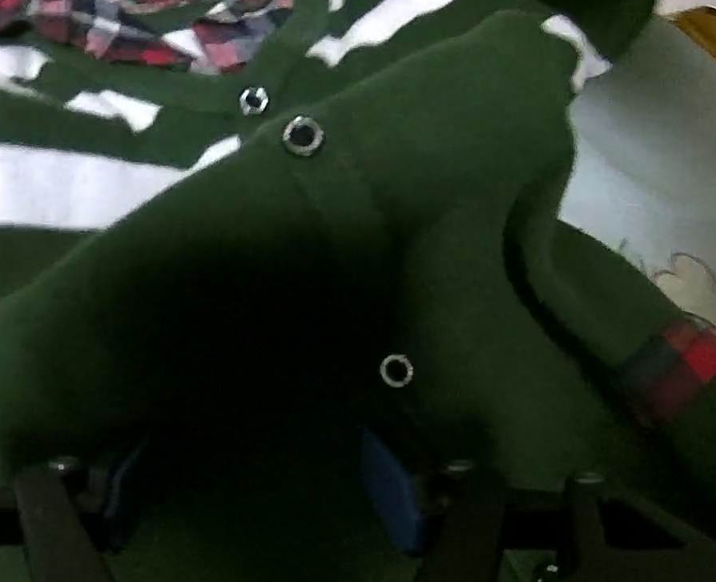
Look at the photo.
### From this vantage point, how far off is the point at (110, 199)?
7.3 in

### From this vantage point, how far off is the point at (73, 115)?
7.8 in

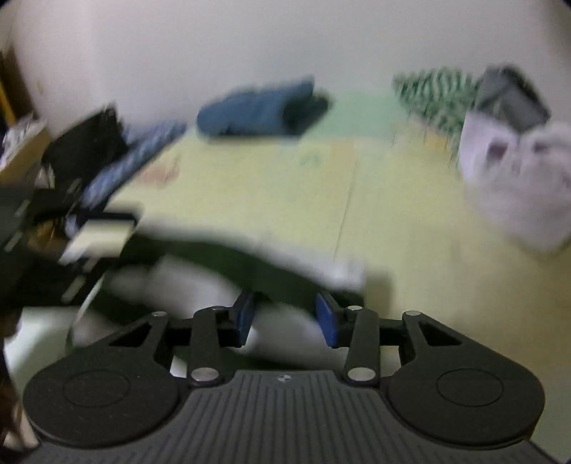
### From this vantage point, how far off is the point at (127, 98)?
28.7 in

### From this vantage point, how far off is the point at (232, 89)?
23.6 in

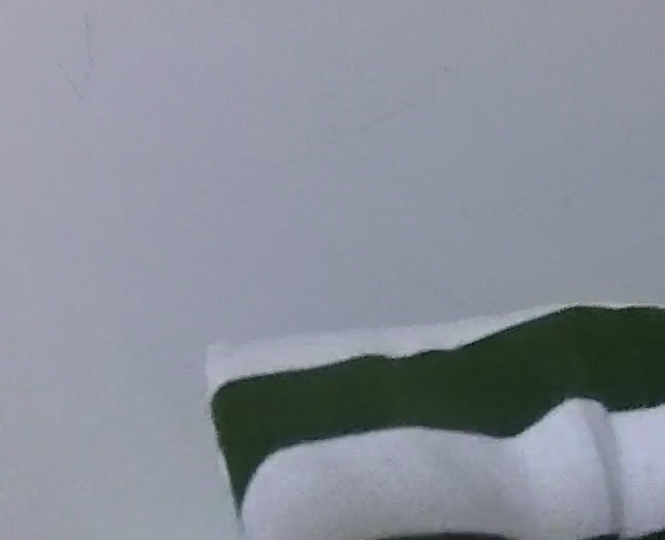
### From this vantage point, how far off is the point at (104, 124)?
11.0 in

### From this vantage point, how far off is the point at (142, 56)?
10.7 in

